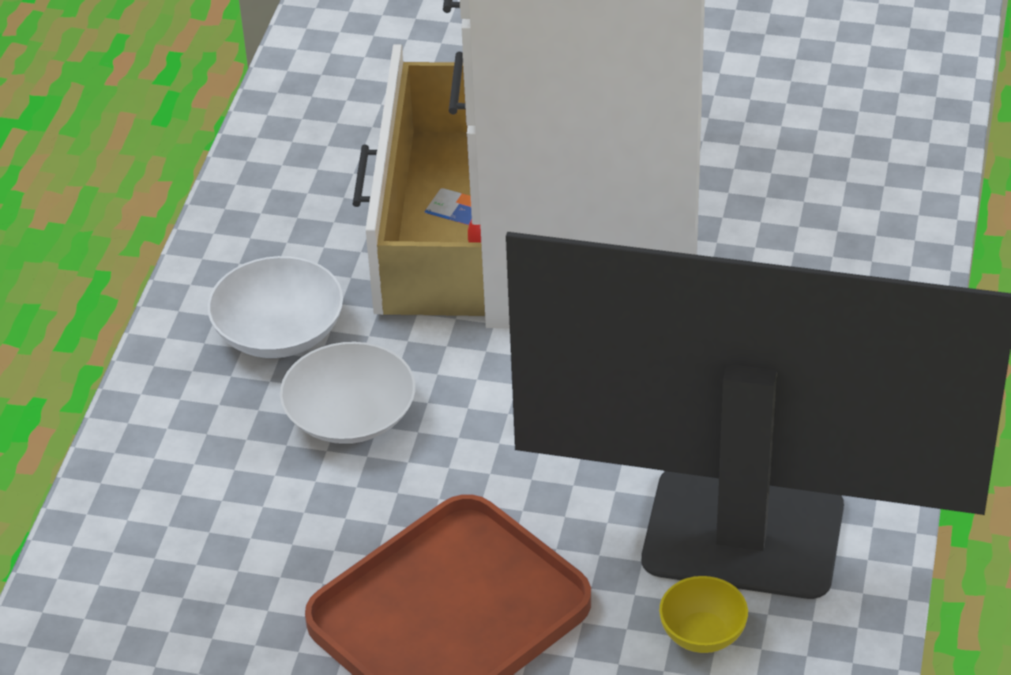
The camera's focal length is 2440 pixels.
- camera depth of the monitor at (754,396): 2.64 m.
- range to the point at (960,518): 4.06 m.
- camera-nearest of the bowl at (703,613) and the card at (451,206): The bowl.
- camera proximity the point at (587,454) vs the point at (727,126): The point at (587,454).
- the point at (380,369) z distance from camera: 3.03 m.
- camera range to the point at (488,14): 2.76 m.
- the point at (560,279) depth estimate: 2.62 m.
